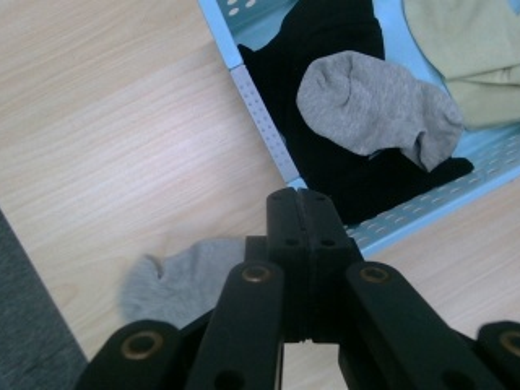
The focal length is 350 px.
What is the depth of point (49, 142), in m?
0.292
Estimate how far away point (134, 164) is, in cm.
29.7
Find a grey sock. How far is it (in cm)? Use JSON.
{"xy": [368, 106], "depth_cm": 28.0}
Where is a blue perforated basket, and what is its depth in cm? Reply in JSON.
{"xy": [506, 150], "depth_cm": 27.2}
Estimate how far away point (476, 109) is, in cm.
30.4
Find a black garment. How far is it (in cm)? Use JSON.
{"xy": [329, 28], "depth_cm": 28.1}
